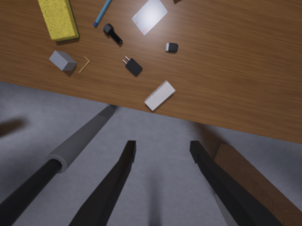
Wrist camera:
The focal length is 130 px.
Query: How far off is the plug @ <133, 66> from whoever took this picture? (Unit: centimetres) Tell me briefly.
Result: The plug @ <133, 66> sits 38.5 centimetres from the camera.
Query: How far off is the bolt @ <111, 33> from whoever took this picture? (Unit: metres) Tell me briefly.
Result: Seen from the camera, the bolt @ <111, 33> lies at a depth of 0.355 metres.
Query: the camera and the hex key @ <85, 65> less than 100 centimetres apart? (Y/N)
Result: Y
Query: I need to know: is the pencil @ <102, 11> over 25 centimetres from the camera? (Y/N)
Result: Y
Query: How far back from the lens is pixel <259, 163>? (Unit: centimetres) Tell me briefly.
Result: The distance between the lens and pixel <259, 163> is 130.8 centimetres.
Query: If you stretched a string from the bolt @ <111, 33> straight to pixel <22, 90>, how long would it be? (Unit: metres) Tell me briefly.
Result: A straight line from the bolt @ <111, 33> to pixel <22, 90> would be 1.220 metres long.
